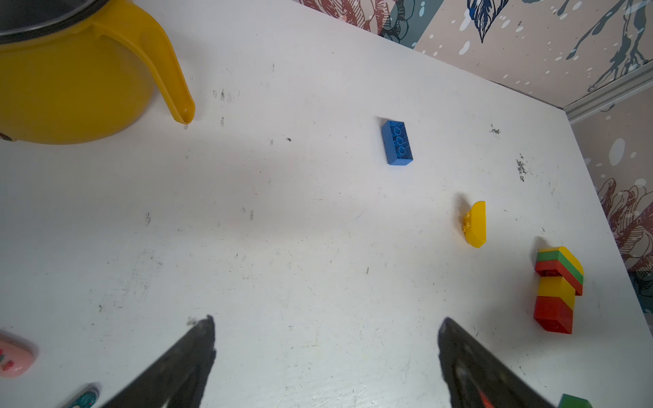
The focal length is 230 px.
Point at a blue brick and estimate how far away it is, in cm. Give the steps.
Location: (393, 131)
Opposite edges: (391, 120), (401, 165)
Size in pixels = sqrt((401 - 391)**2 + (165 - 120)**2) = 46 px
True size ~ 7.0 cm
Distance from the camera = focal length * true size / size in pixels = 230 * 7.0 / 46 = 35.0 cm
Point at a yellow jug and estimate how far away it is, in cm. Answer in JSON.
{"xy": [87, 55], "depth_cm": 16.0}
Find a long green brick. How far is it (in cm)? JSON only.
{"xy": [554, 255], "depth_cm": 39.7}
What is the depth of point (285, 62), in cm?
34.7
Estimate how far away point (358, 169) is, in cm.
33.7
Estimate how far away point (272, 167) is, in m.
0.290
